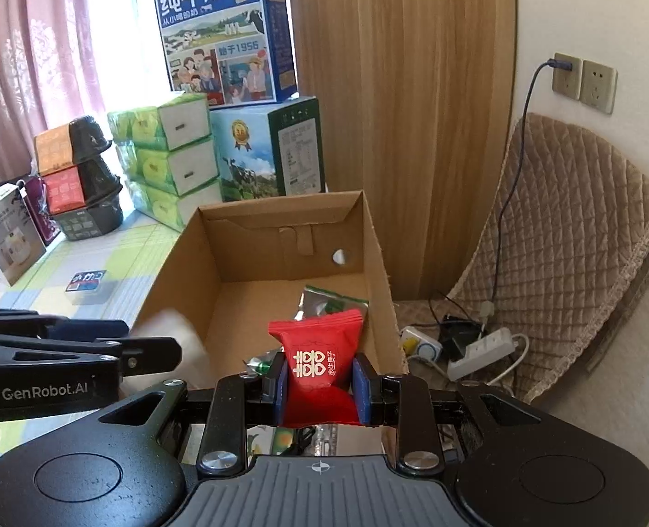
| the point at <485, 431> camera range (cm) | 6.1 |
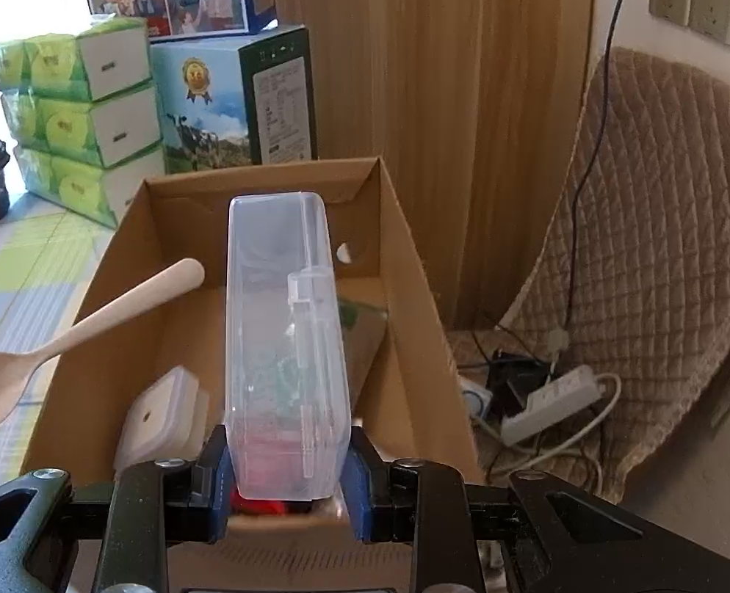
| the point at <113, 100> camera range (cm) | 54.0 |
